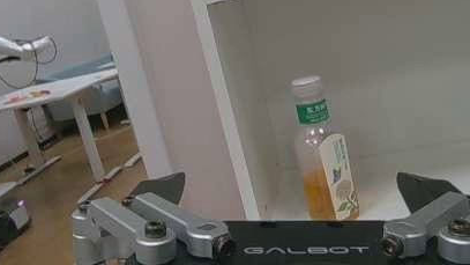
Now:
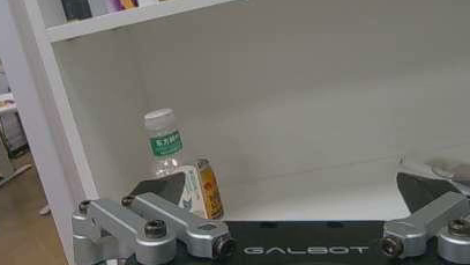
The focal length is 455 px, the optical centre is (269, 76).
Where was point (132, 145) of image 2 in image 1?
[256, 118]
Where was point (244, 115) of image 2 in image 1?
[359, 89]
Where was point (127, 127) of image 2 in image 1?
[252, 100]
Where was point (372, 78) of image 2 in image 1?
out of view
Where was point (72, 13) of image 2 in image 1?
out of view
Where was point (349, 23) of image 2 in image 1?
out of view
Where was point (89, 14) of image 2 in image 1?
out of view
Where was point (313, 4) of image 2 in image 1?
out of view
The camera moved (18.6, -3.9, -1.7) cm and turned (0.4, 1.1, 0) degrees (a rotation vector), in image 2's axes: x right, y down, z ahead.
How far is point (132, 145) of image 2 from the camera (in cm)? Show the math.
Same point in image 1: (256, 118)
Lens distortion: small
Corrected for the turn = (256, 118) rotated by (-0.4, -1.1, 0) degrees = (247, 121)
Disparity in x = 247 - 132 = 115 px
Pixels from centre = 247 - 269 = -22 px
Depth = (focal length · move right - pixels from centre · move ahead) / disparity = (455 · 18.6 - (-22) · (-1.7)) / 115 = (8463 - 37.4) / 115 = 8425.6 / 115 = 73.3 cm
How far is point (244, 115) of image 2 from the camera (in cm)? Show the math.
Same point in image 1: (359, 89)
Lens distortion: small
Corrected for the turn = (359, 89) rotated by (-0.4, -1.1, 0) degrees = (350, 92)
Disparity in x = 350 - 244 = 106 px
Pixels from centre = 350 - 269 = 81 px
Depth = (focal length · move right - pixels from centre · move ahead) / disparity = (455 · 18.6 - 81 · (-1.7)) / 106 = (8463 - (-137.7)) / 106 = 8600.7 / 106 = 81.1 cm
